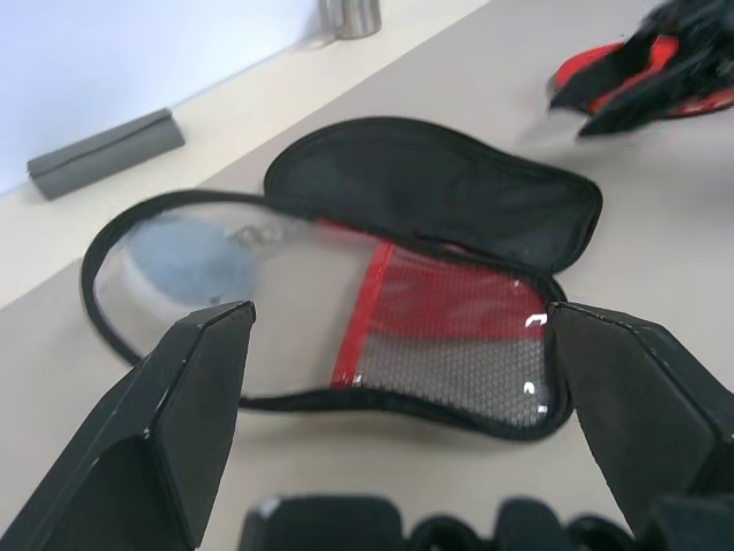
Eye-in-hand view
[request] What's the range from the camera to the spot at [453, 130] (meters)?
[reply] 0.395 m, roughly.
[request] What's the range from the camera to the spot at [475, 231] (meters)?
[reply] 0.310 m, roughly.
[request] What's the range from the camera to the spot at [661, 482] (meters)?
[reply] 0.066 m, roughly.
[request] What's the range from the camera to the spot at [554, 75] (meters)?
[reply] 0.462 m, roughly.
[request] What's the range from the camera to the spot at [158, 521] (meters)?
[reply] 0.064 m, roughly.
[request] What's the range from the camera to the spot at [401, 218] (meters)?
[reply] 0.333 m, roughly.
